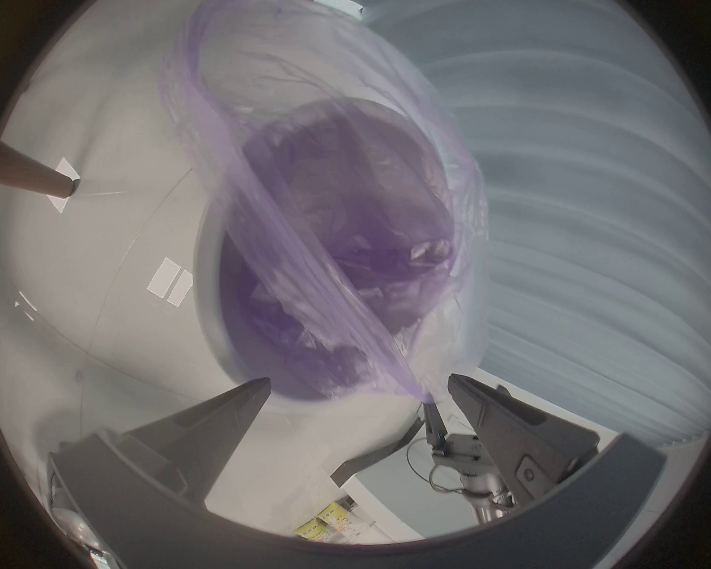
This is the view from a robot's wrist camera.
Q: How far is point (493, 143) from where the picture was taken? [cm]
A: Close to 33.0cm.
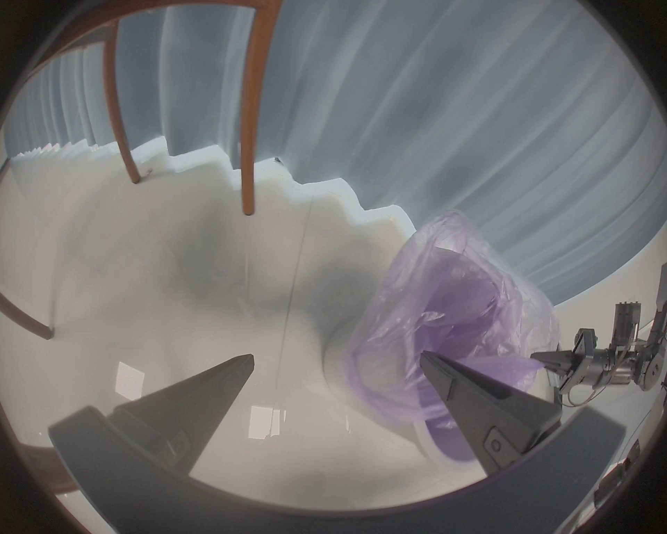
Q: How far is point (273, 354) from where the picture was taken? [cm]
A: Close to 28.4cm.
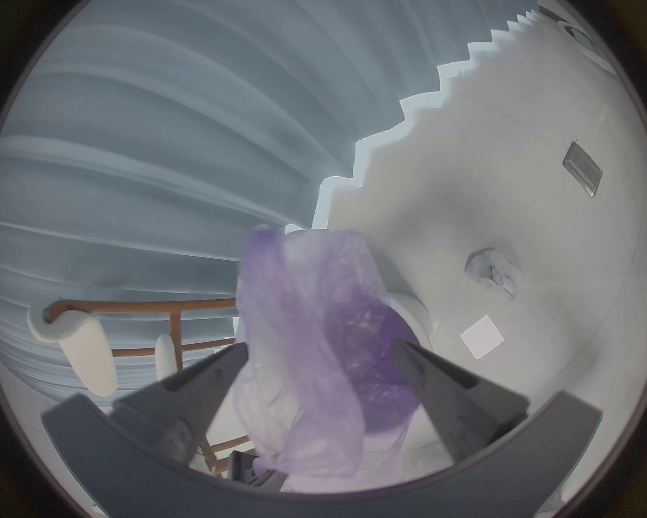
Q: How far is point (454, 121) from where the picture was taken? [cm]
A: Close to 32.7cm.
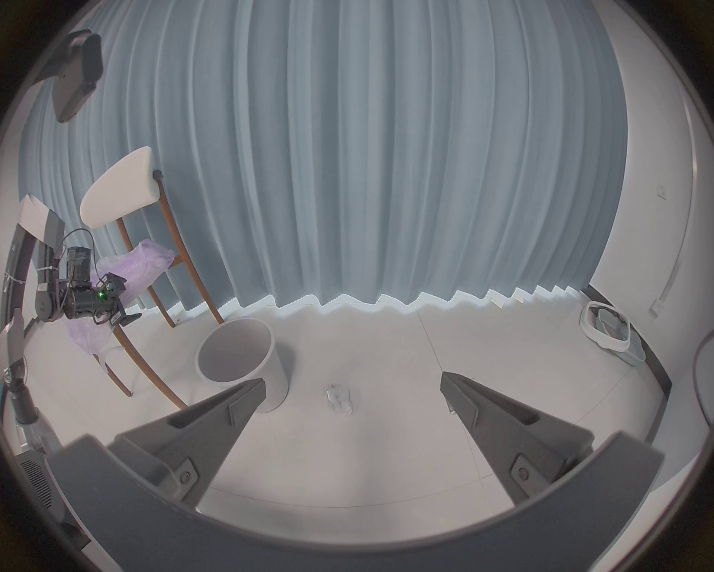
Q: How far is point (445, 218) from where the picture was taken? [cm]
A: Close to 70.2cm.
